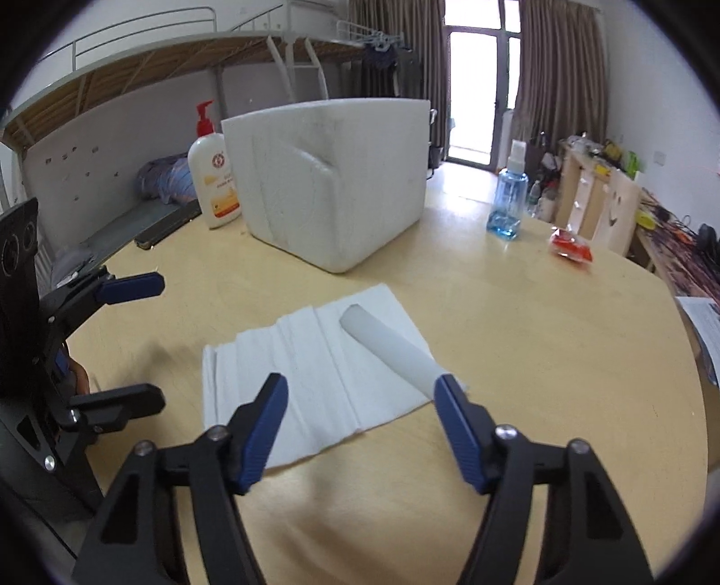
What is the depth value of the spot at pixel (407, 82), in meters?
2.448 m

What's the length of the vector from the spot at pixel (496, 124) to the spot at pixel (211, 209), in meters?
3.630 m

Let me know the depth of the spot at pixel (496, 124). (in meters)
2.586 m

What is the distance between the camera and the spot at pixel (211, 209), in meters?
0.351 m

